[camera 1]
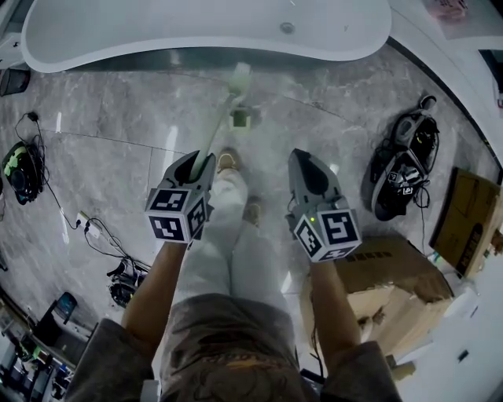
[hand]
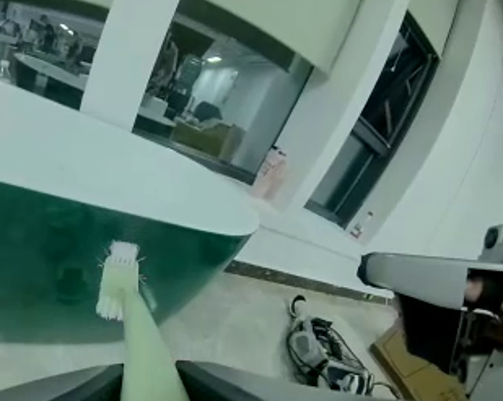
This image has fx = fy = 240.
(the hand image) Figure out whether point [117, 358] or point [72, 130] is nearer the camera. Looks like point [117, 358].
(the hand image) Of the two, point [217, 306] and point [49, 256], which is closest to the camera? That's point [49, 256].
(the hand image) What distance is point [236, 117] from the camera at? Close to 136.6 cm.
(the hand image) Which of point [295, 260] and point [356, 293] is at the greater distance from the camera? My answer is point [356, 293].
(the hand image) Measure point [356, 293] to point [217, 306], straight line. Estimated: 148.6 cm.
